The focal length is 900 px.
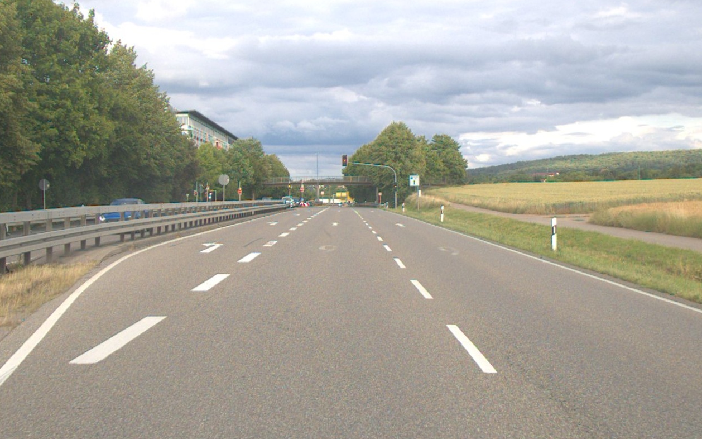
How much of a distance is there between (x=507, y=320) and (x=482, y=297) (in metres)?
2.56

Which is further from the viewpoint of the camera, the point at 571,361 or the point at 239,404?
the point at 571,361

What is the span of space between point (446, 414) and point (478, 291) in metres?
8.54

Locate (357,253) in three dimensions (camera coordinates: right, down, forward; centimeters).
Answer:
(18, 87, 2447)

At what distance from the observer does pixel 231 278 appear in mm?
16647

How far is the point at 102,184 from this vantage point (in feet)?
236

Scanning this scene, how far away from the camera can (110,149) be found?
61812 millimetres

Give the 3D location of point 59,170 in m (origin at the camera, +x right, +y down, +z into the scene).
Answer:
(-17.83, -2.89, 54.93)

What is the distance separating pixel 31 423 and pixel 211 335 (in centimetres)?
387

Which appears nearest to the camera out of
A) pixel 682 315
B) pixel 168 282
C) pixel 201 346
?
pixel 201 346

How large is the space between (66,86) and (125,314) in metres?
42.9

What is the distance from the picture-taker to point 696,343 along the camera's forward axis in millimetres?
9565

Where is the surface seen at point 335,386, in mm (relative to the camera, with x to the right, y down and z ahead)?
(-127, 1270, 7251)

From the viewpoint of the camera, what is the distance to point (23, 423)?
5996mm

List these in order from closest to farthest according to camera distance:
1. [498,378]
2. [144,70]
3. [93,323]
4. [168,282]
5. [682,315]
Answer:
[498,378]
[93,323]
[682,315]
[168,282]
[144,70]

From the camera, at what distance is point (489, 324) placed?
11.0m

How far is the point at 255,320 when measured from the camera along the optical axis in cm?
1091

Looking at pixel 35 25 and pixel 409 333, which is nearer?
pixel 409 333

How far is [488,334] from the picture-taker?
33.3 ft

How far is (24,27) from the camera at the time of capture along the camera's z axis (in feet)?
169

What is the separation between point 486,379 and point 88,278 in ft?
35.4

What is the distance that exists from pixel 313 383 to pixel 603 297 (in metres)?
7.84

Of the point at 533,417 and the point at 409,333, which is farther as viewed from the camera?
the point at 409,333
